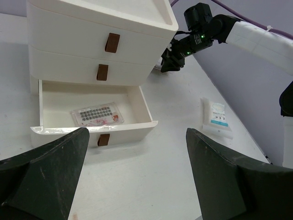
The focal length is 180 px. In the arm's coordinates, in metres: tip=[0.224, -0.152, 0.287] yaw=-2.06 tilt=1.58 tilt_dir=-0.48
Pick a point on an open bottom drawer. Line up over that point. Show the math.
Open bottom drawer: pixel (137, 126)
Spot straight below the gripper: (77, 204)
Offset right in the picture ≈ 0.082 m
Offset up in the picture ≈ 0.153 m
Picture right, in the arm's axes = (cos(yaw), sin(yaw)) = (cos(-2.06), sin(-2.06)) = (-0.470, -0.883)
Picture up, in the arm's axes = (-sin(yaw), cos(yaw)) = (0.883, -0.470)
Move = offset right × picture right + offset up × picture up = 0.082 × (-0.470, -0.883) + 0.153 × (0.883, -0.470) = (0.097, -0.144) m
Target = tip + move = (0.224, -0.152) + (0.097, -0.144) = (0.321, -0.296) m
Length of the move = √(0.097² + (-0.144)²) = 0.174 m
Lined up before moving (within 0.02 m)? 0.174 ≥ 0.02, so no
